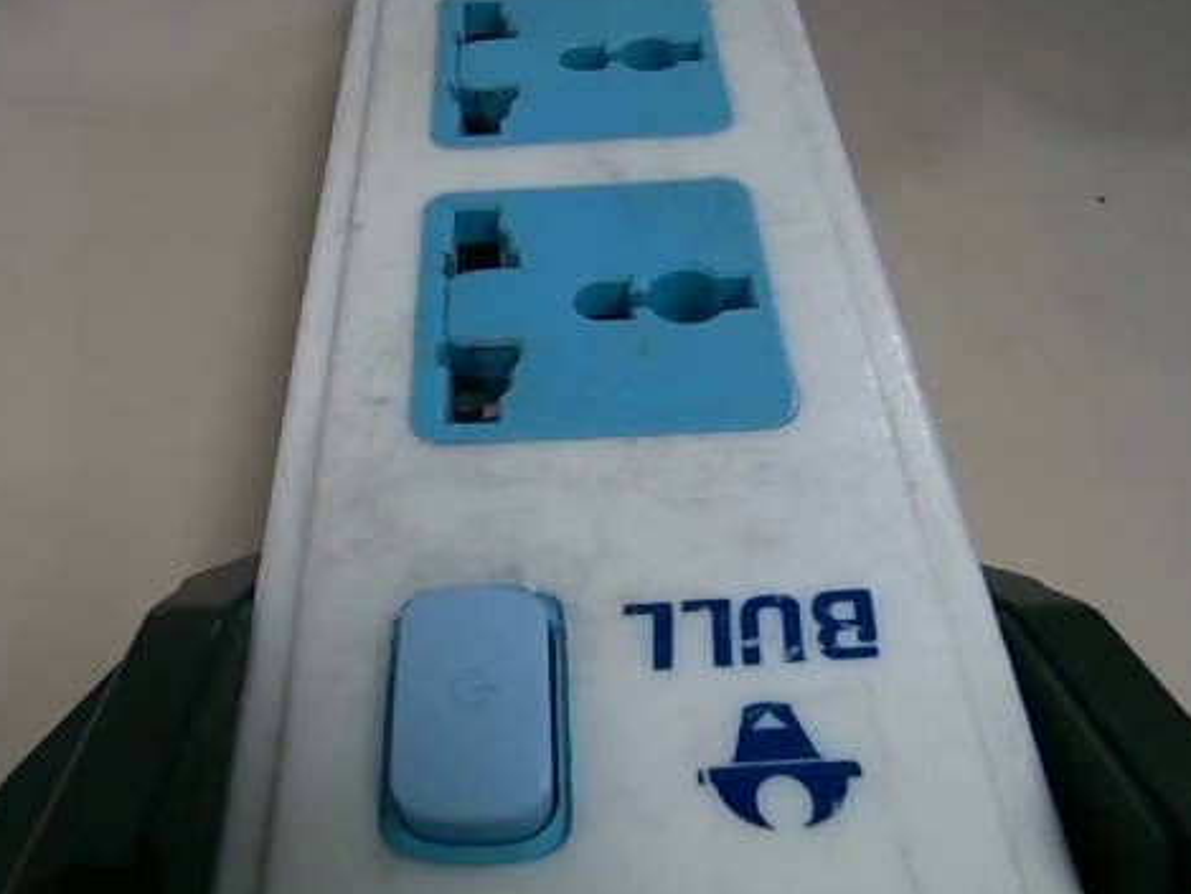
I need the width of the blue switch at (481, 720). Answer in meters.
Approximately 0.012 m.

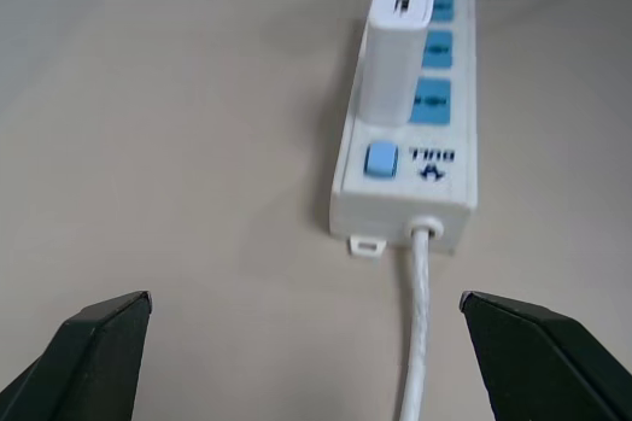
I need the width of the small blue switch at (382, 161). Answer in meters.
Approximately 0.013 m.

